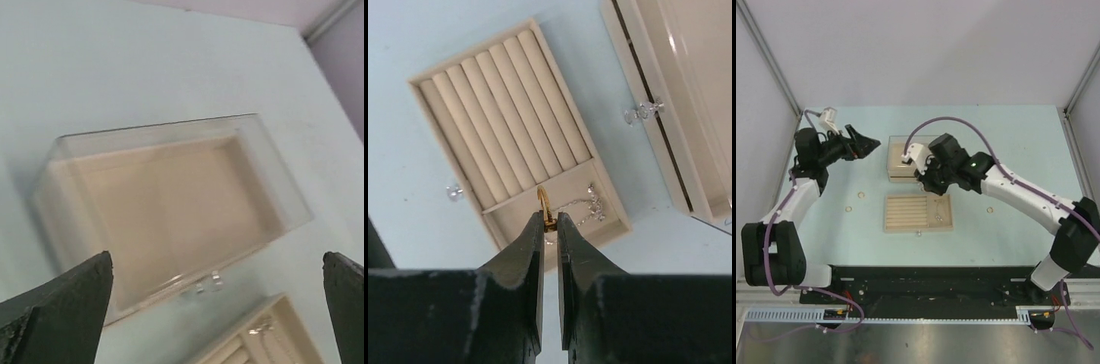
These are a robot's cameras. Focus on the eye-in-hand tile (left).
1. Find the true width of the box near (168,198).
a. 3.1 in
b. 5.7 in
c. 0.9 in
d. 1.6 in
b
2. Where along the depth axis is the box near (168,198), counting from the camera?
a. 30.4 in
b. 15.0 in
b
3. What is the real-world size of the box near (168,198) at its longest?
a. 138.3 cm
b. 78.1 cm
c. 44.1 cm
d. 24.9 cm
d
